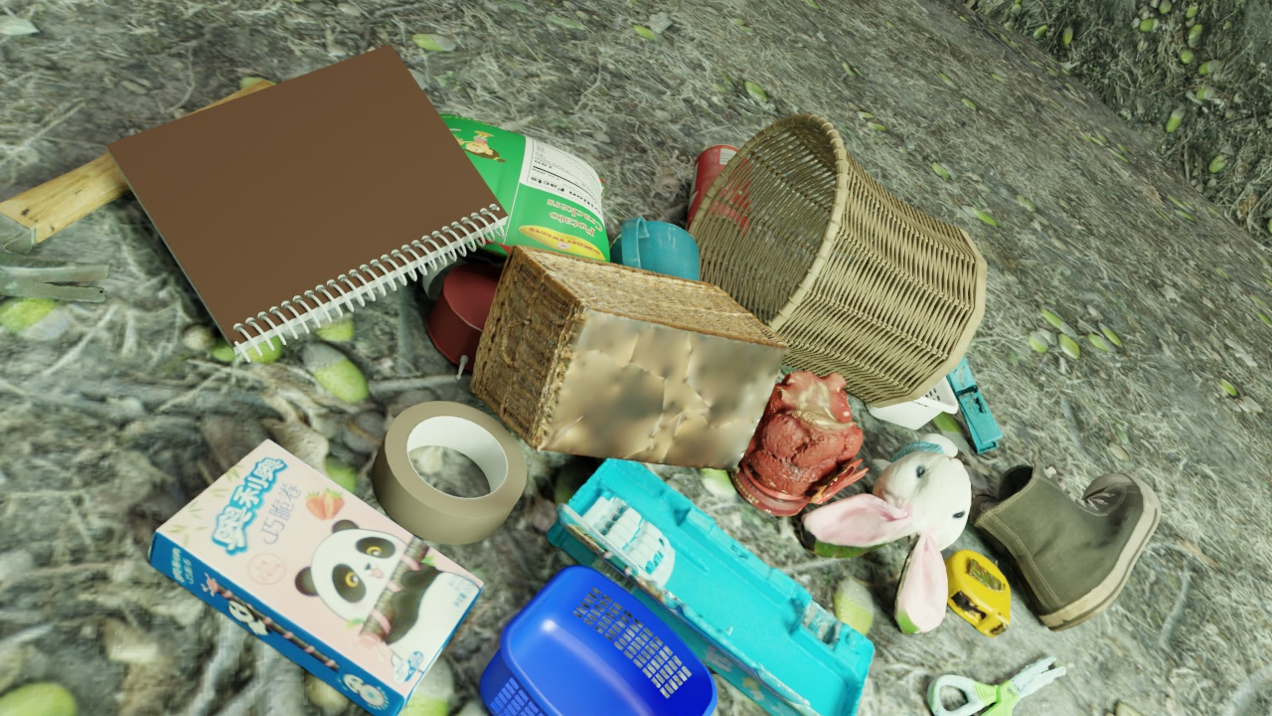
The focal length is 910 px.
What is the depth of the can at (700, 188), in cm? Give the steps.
Opposite edges: (734, 147), (685, 227)
Physical size: about 10.3 cm
Apparent size = sqrt((734 - 685)^2 + (227 - 147)^2) = 94 px
Depth = focal length * physical size / apparent size = 910 * 10.3 / 94 = 99.7 cm
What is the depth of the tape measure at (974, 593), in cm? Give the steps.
Opposite edges: (981, 554), (981, 632)
Physical size: about 6.5 cm
Apparent size = 632 - 554 = 78 px
Depth = focal length * physical size / apparent size = 910 * 6.5 / 78 = 75.8 cm
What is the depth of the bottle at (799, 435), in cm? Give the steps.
Opposite edges: (798, 370), (798, 514)
Physical size: about 11.1 cm
Apparent size = 514 - 370 = 144 px
Depth = focal length * physical size / apparent size = 910 * 11.1 / 144 = 70.1 cm
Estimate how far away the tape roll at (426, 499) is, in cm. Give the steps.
Opposite edges: (371, 472), (527, 472)
Physical size: about 10.0 cm
Apparent size = 527 - 371 = 156 px
Depth = focal length * physical size / apparent size = 910 * 10.0 / 156 = 58.3 cm
